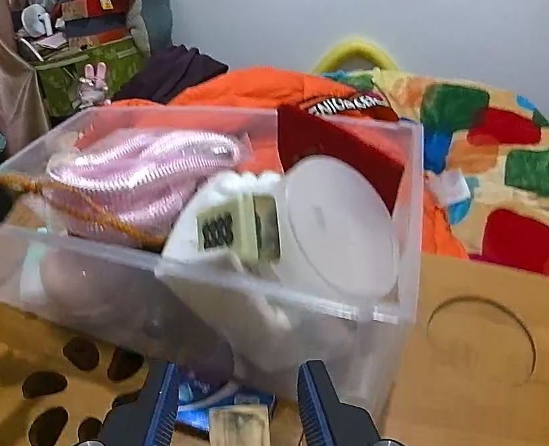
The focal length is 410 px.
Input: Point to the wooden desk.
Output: (475, 430)
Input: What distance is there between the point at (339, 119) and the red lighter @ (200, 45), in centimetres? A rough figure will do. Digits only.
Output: can't see any red lighter
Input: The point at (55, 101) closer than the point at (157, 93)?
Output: no
